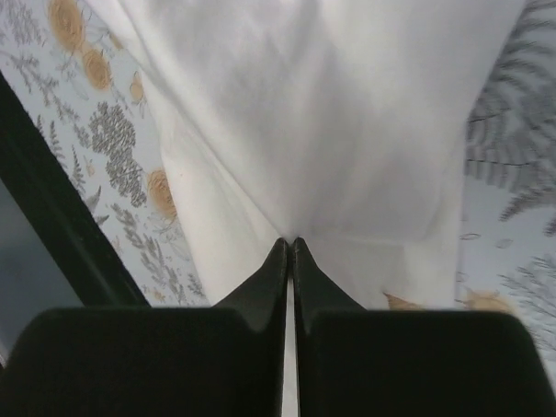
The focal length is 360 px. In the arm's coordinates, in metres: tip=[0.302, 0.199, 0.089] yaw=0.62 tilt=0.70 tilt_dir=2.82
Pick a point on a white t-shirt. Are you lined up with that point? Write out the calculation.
White t-shirt: at (322, 113)
Spot straight below the gripper: (316, 224)
Error right in the picture ≈ 0.002 m
Error up in the picture ≈ 0.051 m
Picture right, in the arm's axes = (cos(yaw), sin(yaw)) = (cos(0.62), sin(0.62)) = (0.814, 0.581)
Picture up, in the arm's axes = (-sin(yaw), cos(yaw)) = (-0.581, 0.814)
Move = error right * picture right + error up * picture up = 0.002 * (0.814, 0.581) + 0.051 * (-0.581, 0.814) = (-0.028, 0.043) m
New position = tip + move = (0.302, 0.199) + (-0.028, 0.043) = (0.274, 0.242) m
Length of the move = sqrt((-0.028)^2 + 0.043^2) = 0.051 m
Lined up (within 0.02 m)? 0.051 >= 0.02, so no
